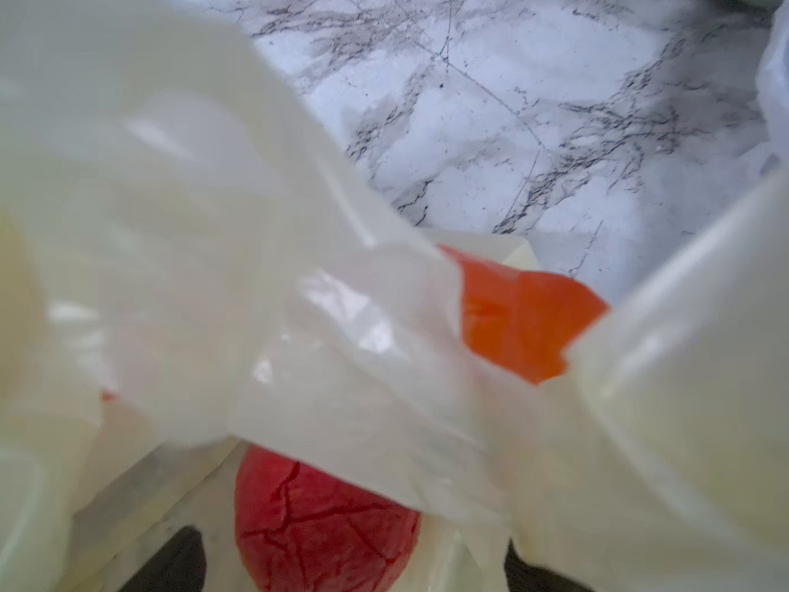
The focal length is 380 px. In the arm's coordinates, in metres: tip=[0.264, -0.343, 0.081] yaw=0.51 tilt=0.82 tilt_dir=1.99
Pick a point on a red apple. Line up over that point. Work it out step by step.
Red apple: at (324, 548)
Spot straight below the gripper: (341, 531)
Error right in the image ≈ -0.005 m
Error up in the image ≈ -0.004 m
Image right, in the arm's axes = (cos(yaw), sin(yaw)) = (cos(0.51), sin(0.51)) = (0.873, 0.488)
Image up, in the arm's axes = (-sin(yaw), cos(yaw)) = (-0.488, 0.873)
Move = error right × image right + error up × image up = -0.005 × (0.873, 0.488) + (-0.004) × (-0.488, 0.873) = (-0.002, -0.006) m
Goal = tip + move = (0.264, -0.343) + (-0.002, -0.006) = (0.262, -0.349) m
Length of the move = √((-0.002)² + (-0.006)²) = 0.006 m
Lined up before the move (within 0.02 m)? 0.006 < 0.02, so yes
